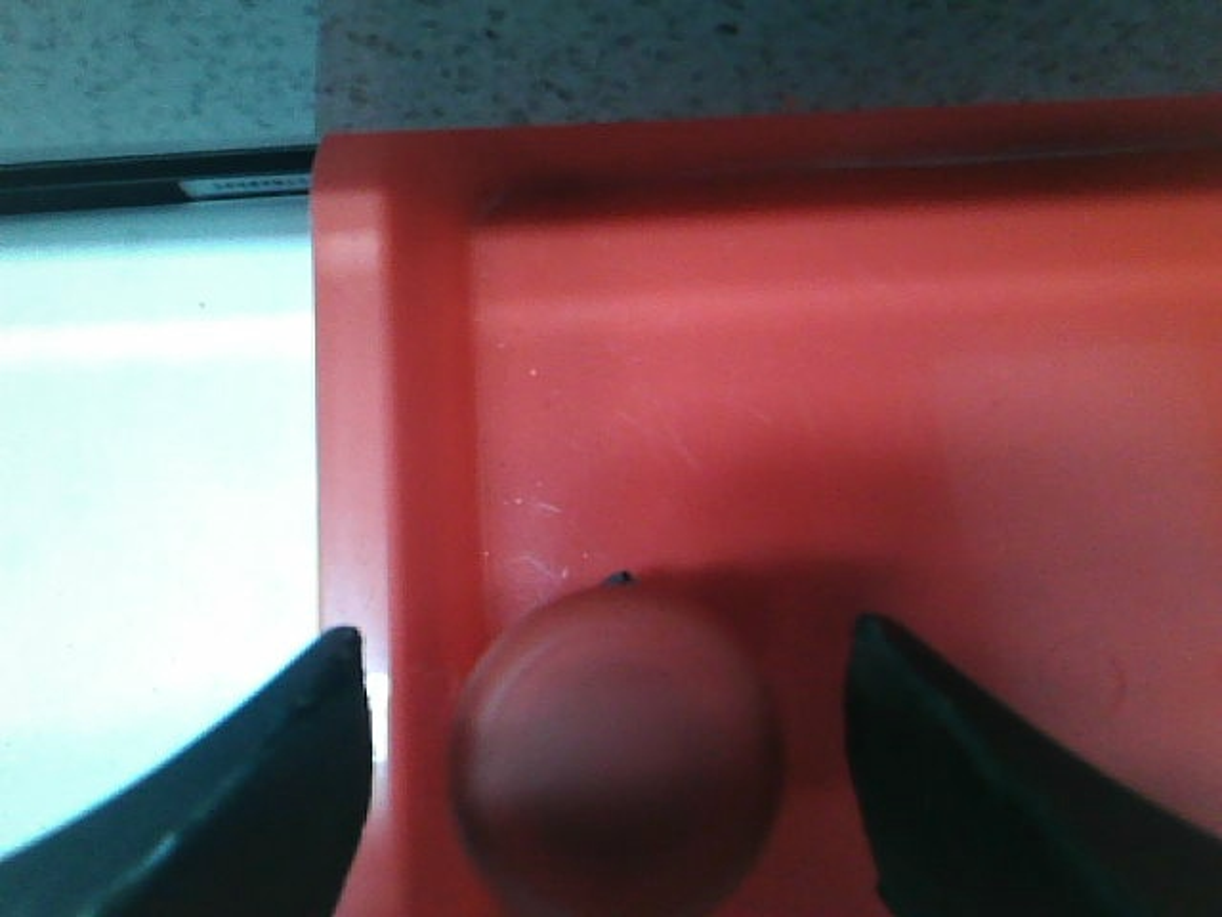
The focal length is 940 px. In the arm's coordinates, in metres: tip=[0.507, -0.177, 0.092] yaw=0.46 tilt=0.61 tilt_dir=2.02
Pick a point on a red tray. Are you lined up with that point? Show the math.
Red tray: pixel (812, 371)
Going straight down, the gripper lands at: (628, 694)
Offset right in the picture ≈ 0.040 m
Offset up in the picture ≈ 0.061 m
Picture right, in the arm's axes = (cos(yaw), sin(yaw)) = (cos(0.46), sin(0.46)) = (0.896, 0.444)
Picture up, in the arm's axes = (-sin(yaw), cos(yaw)) = (-0.444, 0.896)
Move = offset right · picture right + offset up · picture up = 0.040 · (0.896, 0.444) + 0.061 · (-0.444, 0.896) = (0.009, 0.072) m
Goal = tip + move = (0.507, -0.177) + (0.009, 0.072) = (0.516, -0.105) m
Distance to move = √(0.009² + 0.072²) = 0.073 m
Lined up (within 0.02 m)? 0.073 ≥ 0.02, so no
